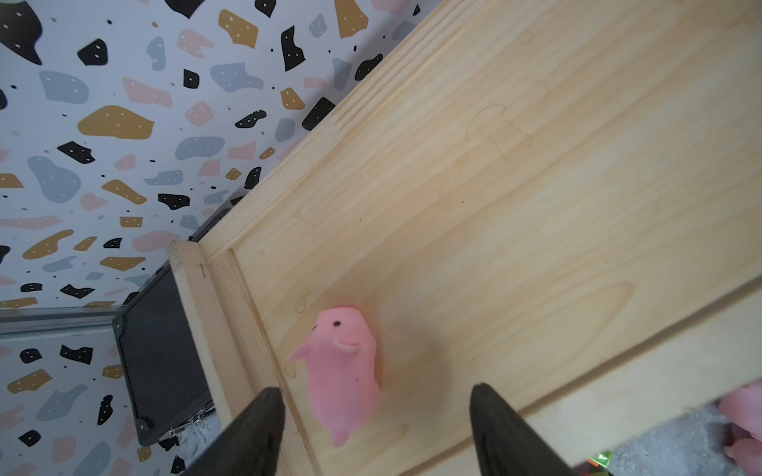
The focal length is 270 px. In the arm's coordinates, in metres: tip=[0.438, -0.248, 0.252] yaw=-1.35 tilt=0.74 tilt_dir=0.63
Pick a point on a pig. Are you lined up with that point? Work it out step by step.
Pig: pixel (343, 367)
Where the gripper would land if it went straight down: (398, 378)
Gap right in the image: about -0.018 m
Gap up in the image: about 0.007 m
Image right, in the arm's axes = (cos(yaw), sin(yaw)) = (cos(-1.35), sin(-1.35)) = (0.219, -0.976)
Image up, in the arm's axes = (-sin(yaw), cos(yaw)) = (0.976, 0.219)
Move = gap right * image right + gap up * image up = -0.018 * (0.219, -0.976) + 0.007 * (0.976, 0.219) = (0.003, 0.019) m
Goal = tip + move = (0.438, -0.248) + (0.003, 0.019) = (0.441, -0.229) m
Length of the move = sqrt(0.003^2 + 0.019^2) = 0.019 m
Lined up (within 0.02 m)? 0.019 < 0.02, so yes
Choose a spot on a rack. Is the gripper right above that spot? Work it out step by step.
Rack: pixel (536, 206)
Where the gripper would land if it went straight down: (398, 378)
Gap right in the image: about 0.063 m
Gap up in the image: about 0.069 m
Image right, in the arm's axes = (cos(yaw), sin(yaw)) = (cos(-1.35), sin(-1.35)) = (0.219, -0.976)
Image up, in the arm's axes = (-sin(yaw), cos(yaw)) = (0.976, 0.219)
Move = gap right * image right + gap up * image up = 0.063 * (0.219, -0.976) + 0.069 * (0.976, 0.219) = (0.081, -0.046) m
Goal = tip + move = (0.438, -0.248) + (0.081, -0.046) = (0.519, -0.294) m
Length of the move = sqrt(0.081^2 + (-0.046)^2) = 0.093 m
Lined up (within 0.02 m)? 0.093 >= 0.02, so no
